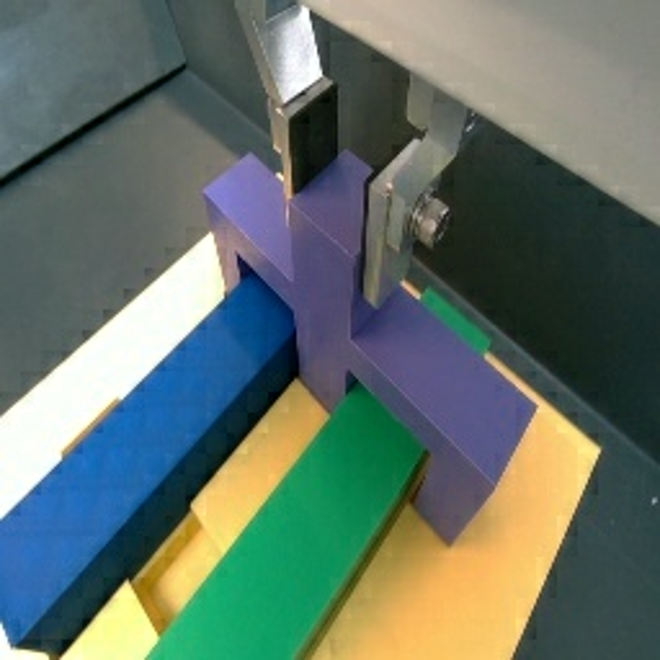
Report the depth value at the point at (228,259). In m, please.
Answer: 0.214 m
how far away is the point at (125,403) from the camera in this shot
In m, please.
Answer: 0.176 m
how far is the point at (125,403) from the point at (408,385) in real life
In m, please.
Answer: 0.122 m
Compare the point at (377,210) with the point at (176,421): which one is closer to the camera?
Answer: the point at (377,210)
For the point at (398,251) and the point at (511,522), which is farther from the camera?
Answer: the point at (511,522)
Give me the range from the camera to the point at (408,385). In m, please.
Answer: 0.150 m
